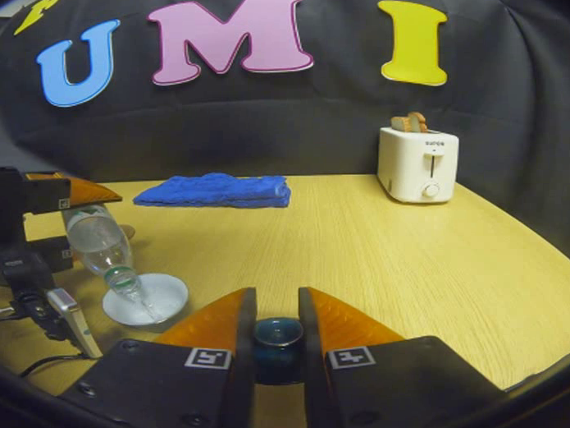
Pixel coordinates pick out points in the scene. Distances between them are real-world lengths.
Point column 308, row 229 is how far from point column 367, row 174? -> 346mm
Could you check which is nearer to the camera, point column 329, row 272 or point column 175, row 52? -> Point column 329, row 272
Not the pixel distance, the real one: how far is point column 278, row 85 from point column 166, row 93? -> 279mm
